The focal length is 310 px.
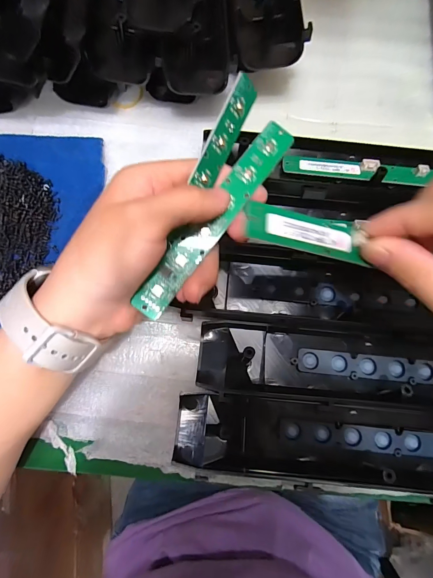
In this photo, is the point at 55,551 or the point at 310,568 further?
the point at 55,551

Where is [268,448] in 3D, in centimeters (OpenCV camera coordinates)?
(3.7, 11.5, 22.7)

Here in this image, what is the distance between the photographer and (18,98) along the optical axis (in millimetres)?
257

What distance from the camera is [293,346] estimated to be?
0.786 ft

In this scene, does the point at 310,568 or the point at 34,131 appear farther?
the point at 310,568

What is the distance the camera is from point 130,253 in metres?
0.143

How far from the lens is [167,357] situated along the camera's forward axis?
0.783 feet

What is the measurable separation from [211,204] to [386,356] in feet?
0.591

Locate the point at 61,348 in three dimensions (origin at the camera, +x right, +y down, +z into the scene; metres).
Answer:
(-0.076, 0.030, 0.155)

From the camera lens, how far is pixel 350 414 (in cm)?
23.3

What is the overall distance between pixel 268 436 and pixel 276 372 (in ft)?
0.150

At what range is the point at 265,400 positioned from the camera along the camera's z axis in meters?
0.232

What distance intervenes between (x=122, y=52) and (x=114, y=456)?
32.7 cm

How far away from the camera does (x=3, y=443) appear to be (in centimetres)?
17.8

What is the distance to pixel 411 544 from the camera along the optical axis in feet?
2.794

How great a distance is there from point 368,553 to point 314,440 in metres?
0.292

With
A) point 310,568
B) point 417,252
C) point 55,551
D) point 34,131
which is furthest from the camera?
point 55,551

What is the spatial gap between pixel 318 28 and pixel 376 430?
14.25 inches

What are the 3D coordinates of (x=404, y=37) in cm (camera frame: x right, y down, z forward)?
(18.0, -24.1, 30.2)

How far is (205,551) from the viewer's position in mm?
308

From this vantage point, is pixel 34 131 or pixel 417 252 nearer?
pixel 417 252

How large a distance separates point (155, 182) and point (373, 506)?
464mm

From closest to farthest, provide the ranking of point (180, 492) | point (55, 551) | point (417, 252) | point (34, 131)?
point (417, 252), point (34, 131), point (180, 492), point (55, 551)
